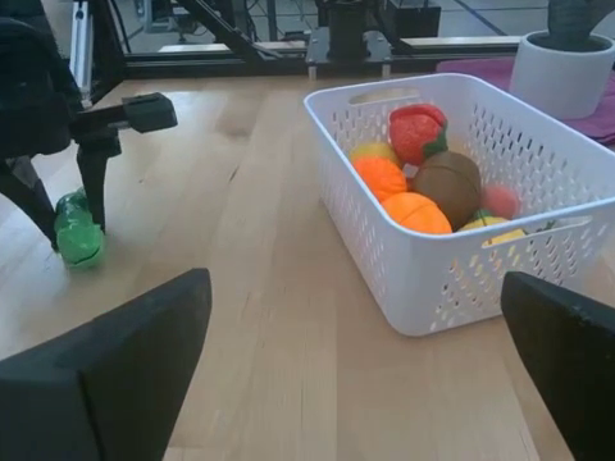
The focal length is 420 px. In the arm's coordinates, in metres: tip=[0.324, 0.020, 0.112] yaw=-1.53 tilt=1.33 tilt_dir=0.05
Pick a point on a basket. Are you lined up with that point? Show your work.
Basket: at (433, 274)
Spot straight below the gripper: below the picture
Error right in the picture ≈ 0.046 m
Error up in the picture ≈ 0.078 m
Picture right, in the arm's axes = (cos(yaw), sin(yaw)) = (cos(-1.53), sin(-1.53)) = (0.041, -0.999)
Picture up, in the arm's axes = (-sin(yaw), cos(yaw)) = (0.999, 0.041)
Move = error right * picture right + error up * picture up = 0.046 * (0.041, -0.999) + 0.078 * (0.999, 0.041) = (0.080, -0.043) m
Goal = tip + move = (0.324, 0.020) + (0.080, -0.043) = (0.404, -0.023) m
Length of the move = sqrt(0.080^2 + (-0.043)^2) = 0.091 m
Lined up (within 0.02 m)? 0.091 >= 0.02, so no
